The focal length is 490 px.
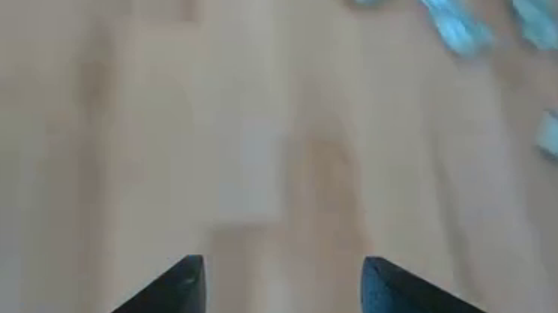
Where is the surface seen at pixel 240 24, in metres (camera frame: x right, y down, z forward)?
(-0.024, -0.080, 0.302)

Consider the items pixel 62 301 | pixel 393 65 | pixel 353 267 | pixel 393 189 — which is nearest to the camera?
pixel 62 301

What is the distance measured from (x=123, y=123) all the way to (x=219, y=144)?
0.055 metres

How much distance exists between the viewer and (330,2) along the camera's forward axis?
0.317 meters

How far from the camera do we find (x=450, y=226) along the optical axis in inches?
10.38

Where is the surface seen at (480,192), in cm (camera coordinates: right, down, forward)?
(11.0, 2.0, 27.4)

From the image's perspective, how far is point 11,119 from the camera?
10.17 inches

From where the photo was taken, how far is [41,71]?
0.273 meters

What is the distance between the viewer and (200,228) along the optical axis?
24.6 centimetres

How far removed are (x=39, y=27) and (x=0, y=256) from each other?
13.9 centimetres

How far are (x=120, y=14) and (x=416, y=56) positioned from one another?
0.595ft

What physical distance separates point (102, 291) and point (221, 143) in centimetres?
9.9

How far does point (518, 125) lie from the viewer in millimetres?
295

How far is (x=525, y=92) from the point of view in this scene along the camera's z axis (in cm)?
30.5

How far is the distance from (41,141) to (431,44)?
0.237 m

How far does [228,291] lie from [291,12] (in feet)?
0.576

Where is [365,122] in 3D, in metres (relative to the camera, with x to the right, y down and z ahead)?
(0.048, -0.019, 0.284)

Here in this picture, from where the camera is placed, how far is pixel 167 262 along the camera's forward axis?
0.778 ft

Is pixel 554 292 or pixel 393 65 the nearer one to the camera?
pixel 554 292

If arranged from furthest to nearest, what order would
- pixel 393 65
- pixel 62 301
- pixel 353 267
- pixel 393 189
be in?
pixel 393 65
pixel 393 189
pixel 353 267
pixel 62 301

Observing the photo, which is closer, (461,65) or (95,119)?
(95,119)

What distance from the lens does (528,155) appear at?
28.8cm
